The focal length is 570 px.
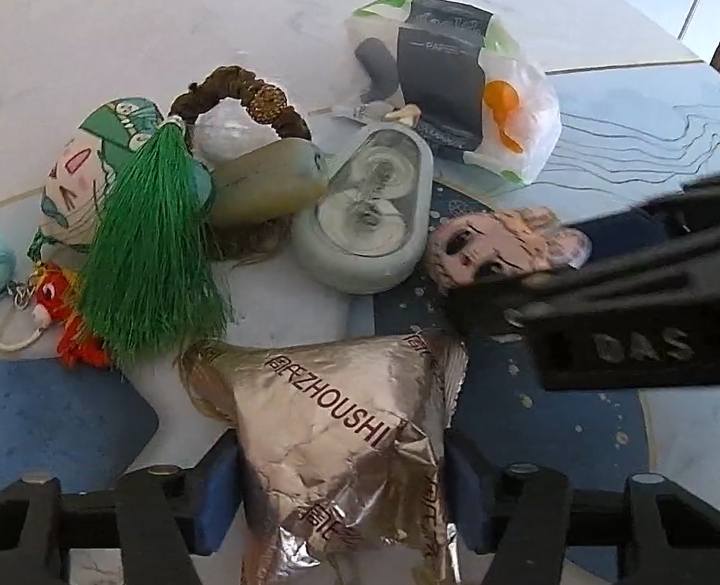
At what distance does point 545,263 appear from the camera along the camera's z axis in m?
0.182

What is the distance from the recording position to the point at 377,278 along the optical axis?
0.202m

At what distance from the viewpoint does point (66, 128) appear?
25.4cm

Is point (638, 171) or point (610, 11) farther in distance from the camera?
point (610, 11)

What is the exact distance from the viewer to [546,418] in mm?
191

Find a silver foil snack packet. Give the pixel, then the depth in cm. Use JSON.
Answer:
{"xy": [349, 439], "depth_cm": 12.4}

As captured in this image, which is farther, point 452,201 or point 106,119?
point 452,201

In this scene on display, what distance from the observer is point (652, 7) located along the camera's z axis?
1.744 metres

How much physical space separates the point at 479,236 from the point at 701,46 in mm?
2049

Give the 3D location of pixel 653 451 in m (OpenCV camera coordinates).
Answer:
(0.110, 0.059, 0.187)

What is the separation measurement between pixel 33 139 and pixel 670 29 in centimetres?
216.5

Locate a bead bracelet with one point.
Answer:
(250, 100)

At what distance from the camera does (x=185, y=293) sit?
17.7 centimetres

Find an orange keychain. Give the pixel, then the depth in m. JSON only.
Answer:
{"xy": [68, 317], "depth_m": 0.182}

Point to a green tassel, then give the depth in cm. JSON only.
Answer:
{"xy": [155, 249], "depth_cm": 17.0}

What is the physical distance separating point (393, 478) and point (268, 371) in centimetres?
4.0

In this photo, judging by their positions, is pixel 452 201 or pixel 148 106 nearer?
pixel 148 106

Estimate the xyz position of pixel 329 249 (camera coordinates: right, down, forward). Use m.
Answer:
(-0.010, -0.015, 0.199)

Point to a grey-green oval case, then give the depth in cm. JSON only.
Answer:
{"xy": [364, 214], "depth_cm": 20.0}

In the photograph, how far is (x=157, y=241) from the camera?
0.170m

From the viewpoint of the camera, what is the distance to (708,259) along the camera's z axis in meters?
0.098

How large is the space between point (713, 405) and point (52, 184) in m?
0.276
